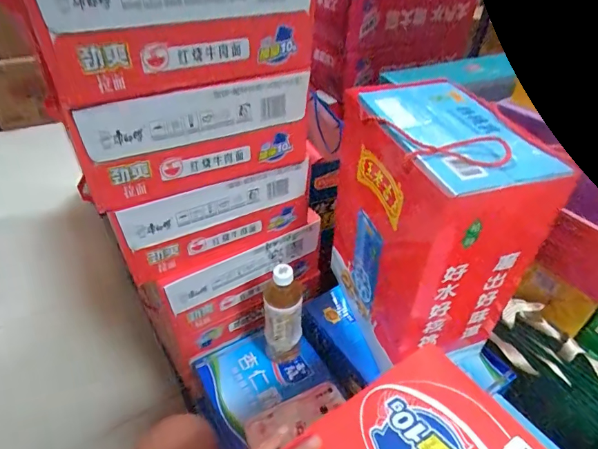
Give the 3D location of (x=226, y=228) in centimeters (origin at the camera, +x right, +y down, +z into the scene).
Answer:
(-11.1, 0.7, 62.4)

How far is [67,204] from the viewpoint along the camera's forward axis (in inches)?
62.30

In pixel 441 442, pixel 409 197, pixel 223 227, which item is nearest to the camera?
pixel 441 442

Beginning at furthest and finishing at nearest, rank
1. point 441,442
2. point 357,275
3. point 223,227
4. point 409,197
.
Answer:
point 357,275, point 223,227, point 409,197, point 441,442

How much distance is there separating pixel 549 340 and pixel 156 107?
0.69 m

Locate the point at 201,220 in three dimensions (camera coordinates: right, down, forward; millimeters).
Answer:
(-141, -7, 586)

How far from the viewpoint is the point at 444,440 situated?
41.4 centimetres

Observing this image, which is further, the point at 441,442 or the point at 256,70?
the point at 256,70

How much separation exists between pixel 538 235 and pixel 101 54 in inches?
20.35

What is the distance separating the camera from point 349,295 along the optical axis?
74.9 cm

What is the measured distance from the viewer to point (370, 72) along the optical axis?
3.186 ft

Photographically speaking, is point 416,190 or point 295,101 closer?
point 416,190

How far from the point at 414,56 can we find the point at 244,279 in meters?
0.70

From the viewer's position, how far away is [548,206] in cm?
45.2

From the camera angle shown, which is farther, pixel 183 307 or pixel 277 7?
pixel 183 307

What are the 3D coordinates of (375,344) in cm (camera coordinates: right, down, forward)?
(12.7, 19.9, 67.0)

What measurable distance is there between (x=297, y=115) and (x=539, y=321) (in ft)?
1.70

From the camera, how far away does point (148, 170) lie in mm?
492

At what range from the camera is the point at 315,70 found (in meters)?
0.88

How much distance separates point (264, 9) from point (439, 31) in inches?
26.44

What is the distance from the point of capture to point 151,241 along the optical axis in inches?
22.22

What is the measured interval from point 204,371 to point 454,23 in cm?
97.1

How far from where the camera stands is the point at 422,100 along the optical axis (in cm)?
54.9
